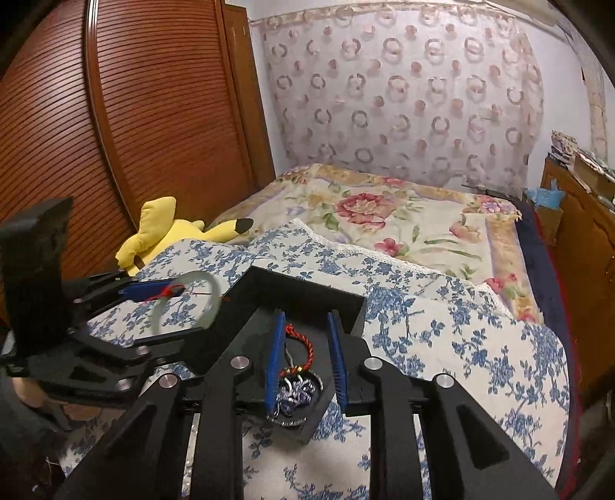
How far away from the viewer does the surface at (253,210) sit?
roughly 100.8cm
Quick check: how far is the surface at (253,210) from the surface at (210,167)?
roughly 31.5cm
Depth to the surface at (456,126), please.
roughly 130.3cm
Give me the depth of the surface at (497,322).
roughly 20.2cm
